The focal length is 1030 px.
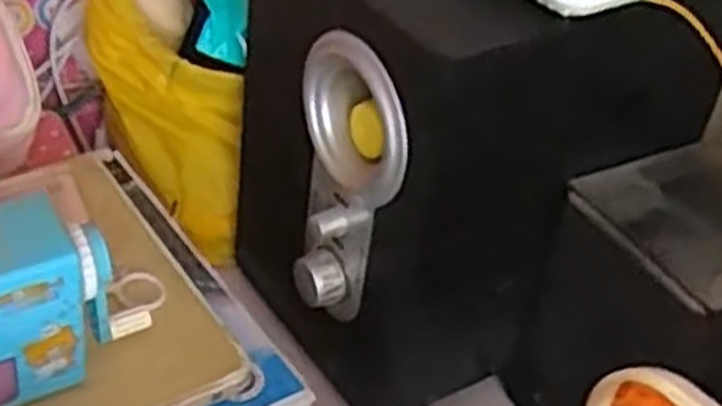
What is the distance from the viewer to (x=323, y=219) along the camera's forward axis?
0.486 metres

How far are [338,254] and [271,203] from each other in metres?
0.106

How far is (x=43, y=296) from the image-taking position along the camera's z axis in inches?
15.46

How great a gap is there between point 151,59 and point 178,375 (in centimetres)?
19.9

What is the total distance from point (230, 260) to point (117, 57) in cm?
13.7

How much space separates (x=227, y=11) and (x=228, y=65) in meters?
0.030

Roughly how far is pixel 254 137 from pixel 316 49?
13.0 cm

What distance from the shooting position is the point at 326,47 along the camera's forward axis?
1.481ft

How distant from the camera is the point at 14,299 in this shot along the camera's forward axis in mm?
386

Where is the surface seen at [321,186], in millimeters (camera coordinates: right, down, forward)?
(-19, -8, 490)

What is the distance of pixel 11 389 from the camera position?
413 mm

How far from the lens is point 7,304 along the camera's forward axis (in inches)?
15.18

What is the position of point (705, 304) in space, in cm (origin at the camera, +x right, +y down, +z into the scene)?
(14.2, 4.2, 43.9)

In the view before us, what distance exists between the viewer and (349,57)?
447 mm

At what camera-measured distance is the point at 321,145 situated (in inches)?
18.95

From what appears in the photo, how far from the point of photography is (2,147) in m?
0.532

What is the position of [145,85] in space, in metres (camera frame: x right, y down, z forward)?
(-0.125, -0.068, 0.592)

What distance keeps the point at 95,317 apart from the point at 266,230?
17.2 centimetres
